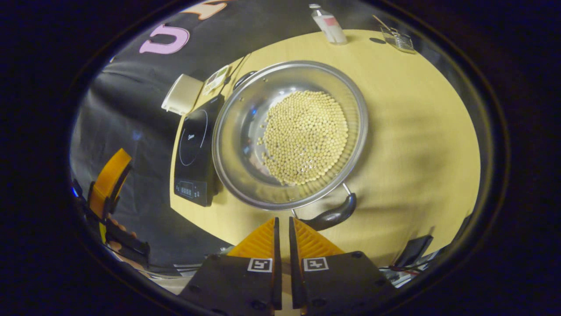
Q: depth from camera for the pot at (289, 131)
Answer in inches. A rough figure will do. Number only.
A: 11
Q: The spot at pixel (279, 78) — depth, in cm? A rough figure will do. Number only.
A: 24
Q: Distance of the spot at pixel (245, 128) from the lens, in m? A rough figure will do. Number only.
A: 0.30
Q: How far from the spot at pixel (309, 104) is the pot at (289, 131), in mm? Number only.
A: 75
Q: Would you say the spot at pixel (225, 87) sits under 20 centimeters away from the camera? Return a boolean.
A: False
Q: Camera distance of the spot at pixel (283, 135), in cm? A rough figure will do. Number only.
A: 27
